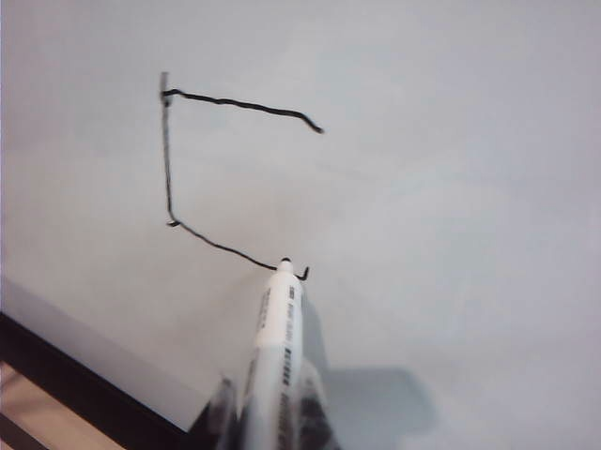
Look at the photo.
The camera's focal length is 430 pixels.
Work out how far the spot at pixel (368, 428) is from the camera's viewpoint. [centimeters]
23.3
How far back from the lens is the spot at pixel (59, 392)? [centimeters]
41.0
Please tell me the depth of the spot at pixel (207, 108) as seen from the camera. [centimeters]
19.7
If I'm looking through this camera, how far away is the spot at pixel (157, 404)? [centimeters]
36.9
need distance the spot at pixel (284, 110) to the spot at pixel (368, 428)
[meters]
0.174
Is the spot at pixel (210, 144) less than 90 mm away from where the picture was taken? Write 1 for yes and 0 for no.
0
